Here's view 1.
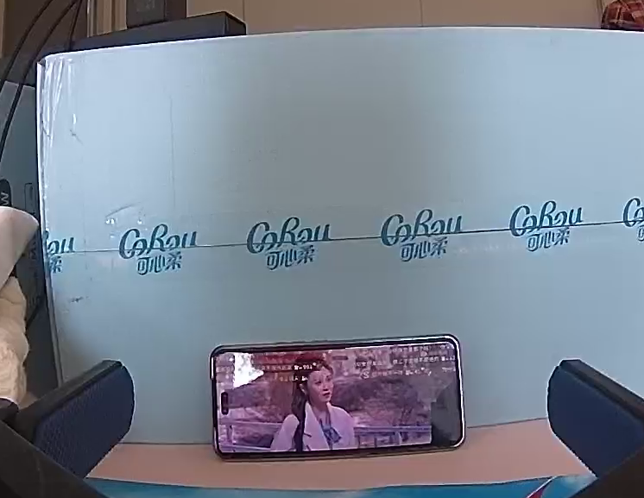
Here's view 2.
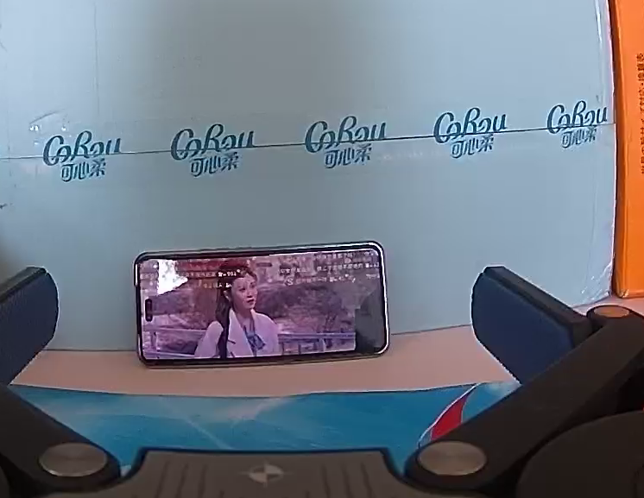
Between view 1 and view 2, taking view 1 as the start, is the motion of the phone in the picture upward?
Yes.

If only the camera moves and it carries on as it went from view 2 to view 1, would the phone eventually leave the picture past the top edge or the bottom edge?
The bottom edge.

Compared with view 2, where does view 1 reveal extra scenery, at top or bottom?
Top.

